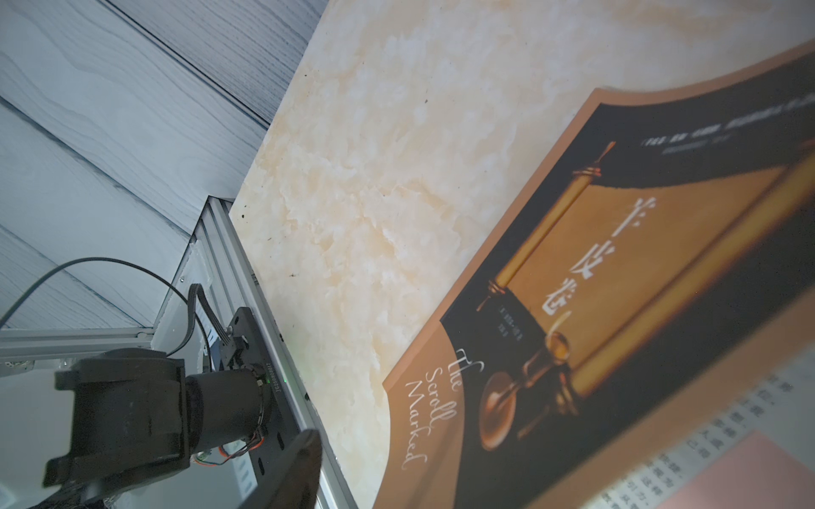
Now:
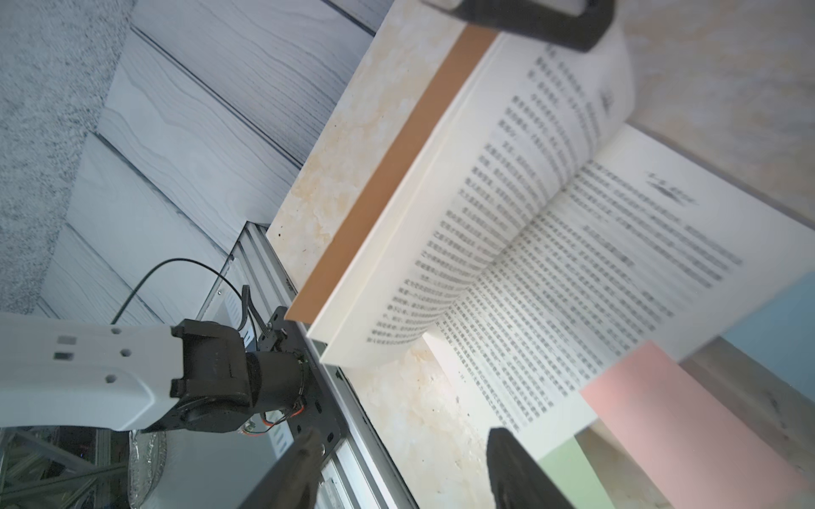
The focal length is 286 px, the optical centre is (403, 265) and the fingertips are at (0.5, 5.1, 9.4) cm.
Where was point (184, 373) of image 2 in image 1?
[73, 445]
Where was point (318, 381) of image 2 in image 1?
[281, 408]
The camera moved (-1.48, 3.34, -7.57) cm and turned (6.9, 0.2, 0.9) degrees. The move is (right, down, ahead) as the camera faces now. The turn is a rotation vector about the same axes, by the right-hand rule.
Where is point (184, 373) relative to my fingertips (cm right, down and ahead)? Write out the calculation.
Match in image 1: (73, 445)
Lens distortion: small
Without the rotation = (73, 445) rotated by (-6.9, -0.2, -0.9) degrees = (44, 504)
Parallax in x = 44 - 184 = -140 px
Pixels from centre = 44 - 403 = -359 px
Depth = (focal length × move right - pixels from centre × move ahead) / parallax = (286 × (-1.48) - (-359) × (-7.57)) / (-140) = (-423.28 - 2717.63) / (-140) = -3140.91 / (-140) = 22.4 cm
Right of the camera ≈ -17.2 cm
Down from the camera ≈ 7.9 cm
From the fingertips = (right, down, depth) - fingertips = (-17.2, 7.9, 22.4) - (0.5, 5.1, 9.4) = (-17.7, 2.8, 13.0) cm
Would closing now pinch that exact spot? no
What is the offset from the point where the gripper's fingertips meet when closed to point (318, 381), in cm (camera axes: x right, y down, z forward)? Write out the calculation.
Match in image 1: (281, 408)
Lens distortion: small
Without the rotation = (281, 408) rotated by (-6.9, -0.2, -0.9) degrees = (274, 456)
Parallax in y = 456 - 381 = 75 px
Pixels from centre = 456 - 265 = 191 px
Depth = (focal length × move down - pixels from centre × move ahead) / parallax = (286 × 3.34 - 191 × (-7.57)) / 75 = (955.24 - (-1445.87)) / 75 = 2401.11 / 75 = 32.0 cm
Right of the camera ≈ -9.5 cm
Down from the camera ≈ 12.1 cm
From the fingertips = (right, down, depth) - fingertips = (-9.5, 12.1, 32.0) - (0.5, 5.1, 9.4) = (-10.0, 7.0, 22.6) cm
Would closing now pinch that exact spot? no
